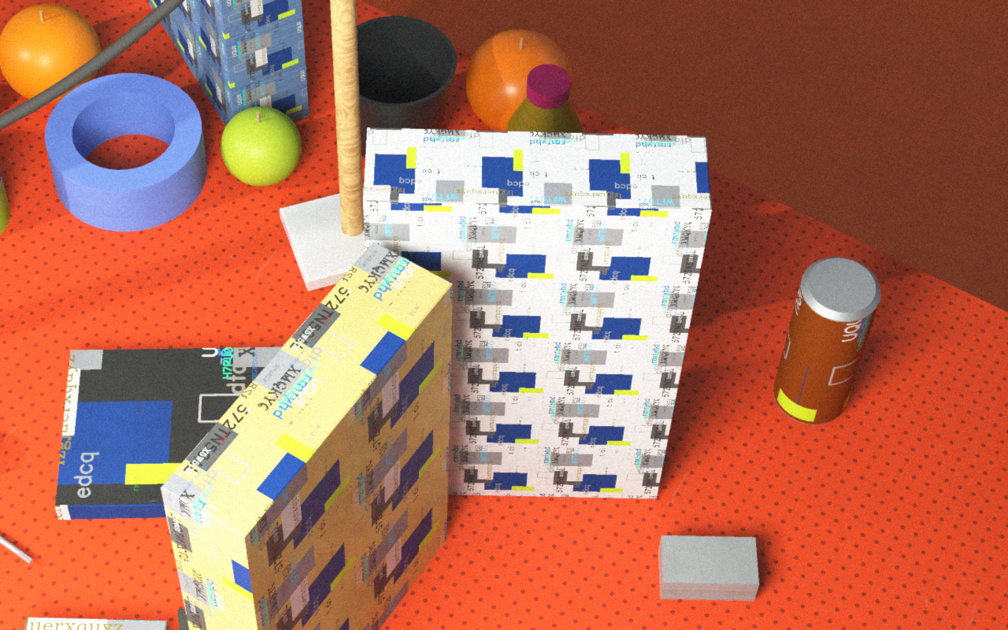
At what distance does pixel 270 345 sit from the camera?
4.718 feet

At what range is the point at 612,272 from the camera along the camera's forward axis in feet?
3.82

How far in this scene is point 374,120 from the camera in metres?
1.48

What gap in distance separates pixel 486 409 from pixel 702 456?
191 mm

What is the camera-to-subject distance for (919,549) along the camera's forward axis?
1359 millimetres

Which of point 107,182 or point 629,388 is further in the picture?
point 107,182

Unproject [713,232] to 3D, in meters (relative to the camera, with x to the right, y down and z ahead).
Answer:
(0.159, -0.062, 1.513)

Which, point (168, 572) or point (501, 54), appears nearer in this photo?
point (168, 572)

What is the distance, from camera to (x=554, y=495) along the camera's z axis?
1.37 meters

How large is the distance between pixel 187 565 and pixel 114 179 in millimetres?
453

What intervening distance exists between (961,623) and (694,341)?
278mm

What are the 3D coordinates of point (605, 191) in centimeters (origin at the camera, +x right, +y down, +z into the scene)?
(5.7, -6.9, 112.0)

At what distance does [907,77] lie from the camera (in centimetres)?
278.0

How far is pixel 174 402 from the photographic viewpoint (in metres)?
1.39

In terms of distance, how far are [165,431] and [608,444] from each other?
0.31 m

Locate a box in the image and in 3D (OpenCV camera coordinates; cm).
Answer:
(325,465), at (-9.5, 8.0, 107.1)

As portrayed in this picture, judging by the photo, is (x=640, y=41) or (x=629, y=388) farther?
(x=640, y=41)

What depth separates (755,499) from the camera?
4.519 ft
